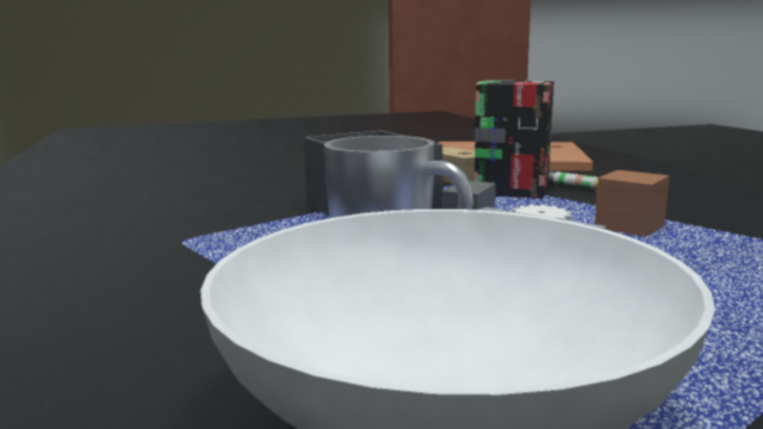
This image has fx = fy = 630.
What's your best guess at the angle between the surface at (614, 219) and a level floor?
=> 90 degrees.
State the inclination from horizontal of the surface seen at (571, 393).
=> 82 degrees.
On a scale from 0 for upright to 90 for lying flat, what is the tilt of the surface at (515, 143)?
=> 0 degrees.
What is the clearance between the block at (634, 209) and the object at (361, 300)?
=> 19 cm.
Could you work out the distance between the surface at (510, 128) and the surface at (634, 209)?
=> 16 cm.
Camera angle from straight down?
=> 75 degrees.
